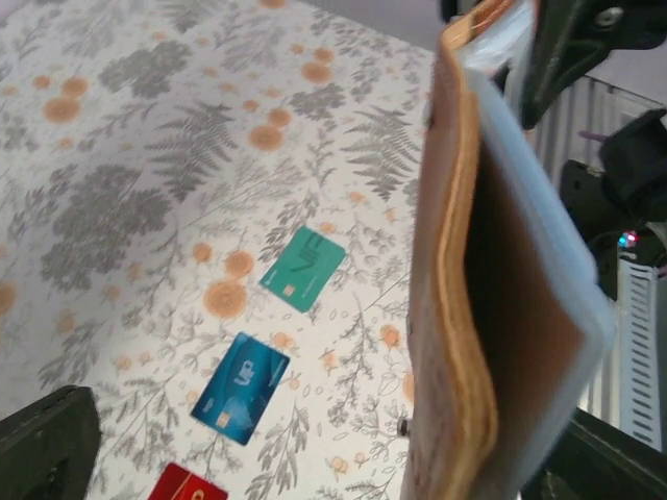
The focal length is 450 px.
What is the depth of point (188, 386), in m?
0.39
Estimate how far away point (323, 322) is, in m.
0.43
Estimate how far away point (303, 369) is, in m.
0.41
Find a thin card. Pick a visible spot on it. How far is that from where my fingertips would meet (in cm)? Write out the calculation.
Where the fingertips would meet: at (303, 411), depth ≈ 9.5 cm
Thin card: at (229, 406), depth ≈ 38.2 cm
Ahead = object depth − fingertip depth = 38.2 − 9.5 = 28.7 cm
Right of the fingertips ≈ -5.7 cm
Down from the fingertips ≈ 10.0 cm
Total distance = √(ahead² + right² + down²) = √(28.7² + (-5.7)² + 10.0²) = 30.9 cm
